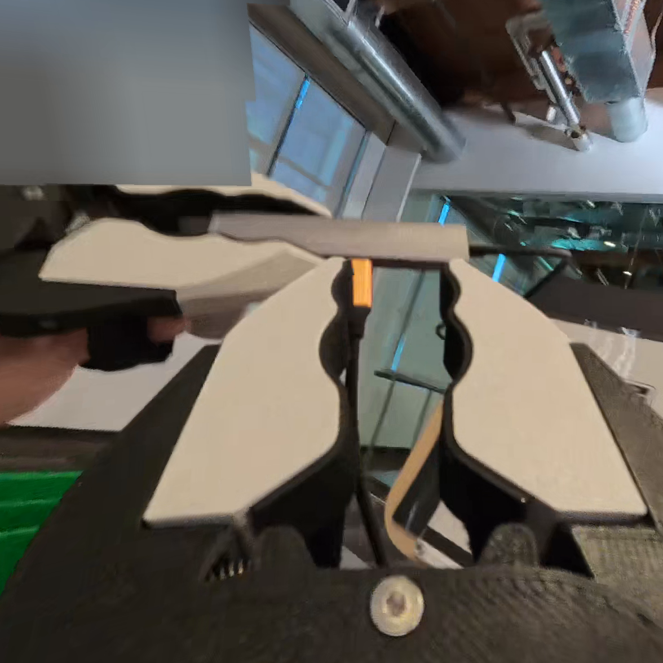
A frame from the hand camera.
* **range delta the spot at column 442, row 139 minus the spot at column 654, row 178:** 91 cm
* **range delta the spot at column 589, row 94 minus the spot at column 539, row 354:** 216 cm
* **range delta the spot at column 471, row 94 minus the spot at column 549, row 308:** 294 cm
* **d(the spot at column 539, row 354, the spot at column 654, row 178):** 313 cm
